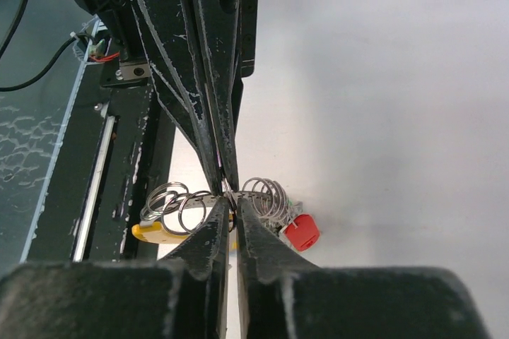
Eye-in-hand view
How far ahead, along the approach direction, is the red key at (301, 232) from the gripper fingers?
4.5 centimeters

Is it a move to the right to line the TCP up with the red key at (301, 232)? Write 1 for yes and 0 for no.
1

